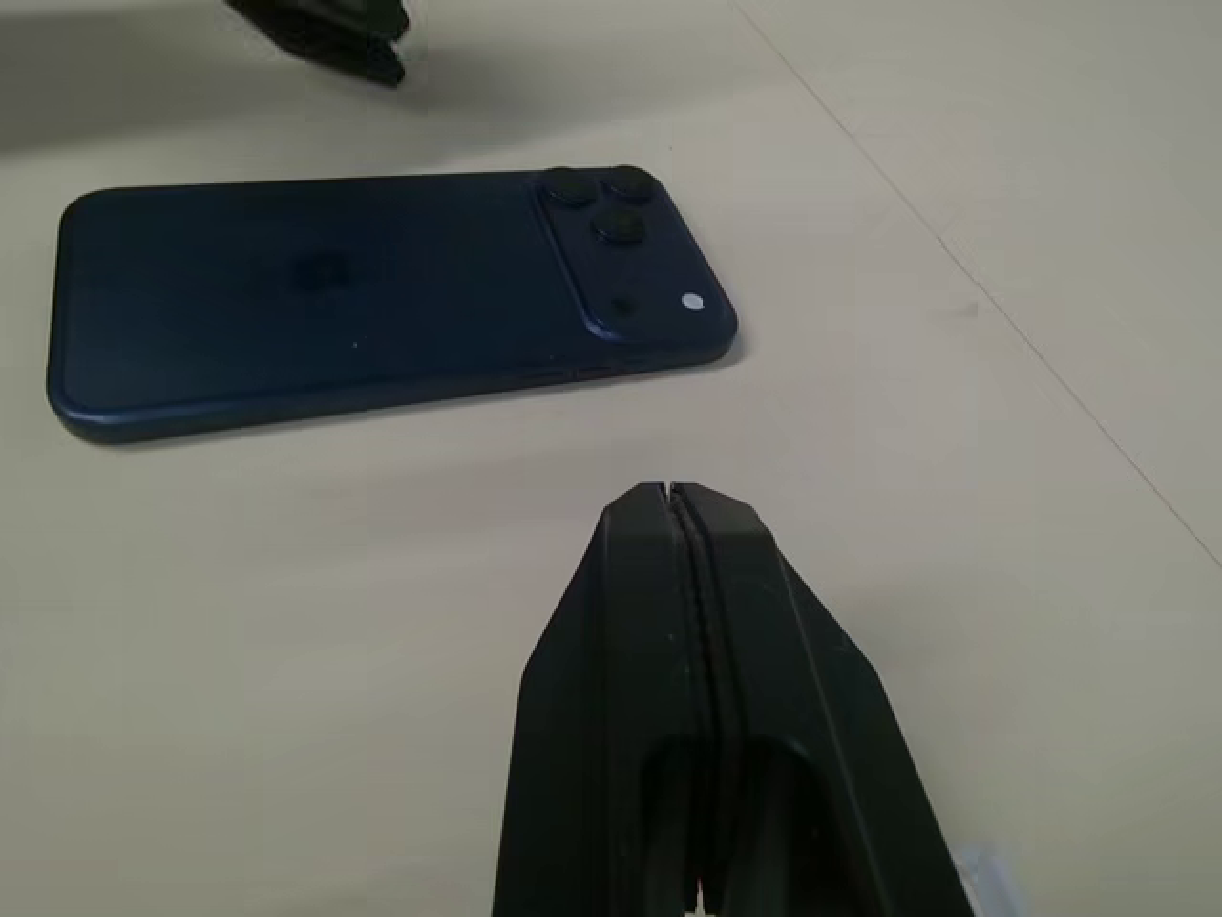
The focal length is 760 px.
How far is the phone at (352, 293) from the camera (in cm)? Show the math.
True size ≈ 15.6 cm
Edges: (53, 321), (705, 262)
Size in the image = √((705 − 53)² + (321 − 262)²) = 655 px
Distance = focal length × true size ÷ size in the image = 760 × 15.6 ÷ 655 = 18.1 cm
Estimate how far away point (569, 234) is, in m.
0.21
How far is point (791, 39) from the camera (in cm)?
30.9
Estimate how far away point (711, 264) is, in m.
0.22
